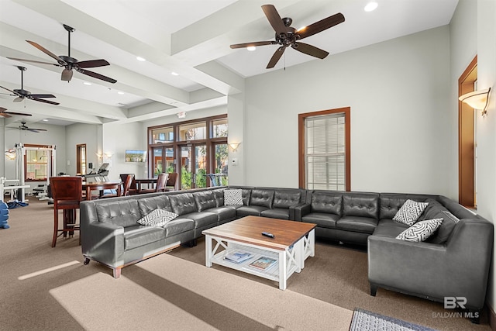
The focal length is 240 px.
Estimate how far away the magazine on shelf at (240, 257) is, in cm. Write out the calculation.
Opposite edges: (226, 253), (250, 259)
True span ~ 32.0 cm
Span in pixels = sqrt((250 - 226)**2 + (259 - 253)**2) = 25 px
Depth = focal length * true span / span in pixels = 240 * 32.0 / 25 = 307.2 cm
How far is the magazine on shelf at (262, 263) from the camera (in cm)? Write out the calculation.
Opposite edges: (249, 265), (276, 260)
True span ~ 34.8 cm
Span in pixels = sqrt((276 - 249)**2 + (265 - 260)**2) = 27 px
Depth = focal length * true span / span in pixels = 240 * 34.8 / 27 = 309.3 cm
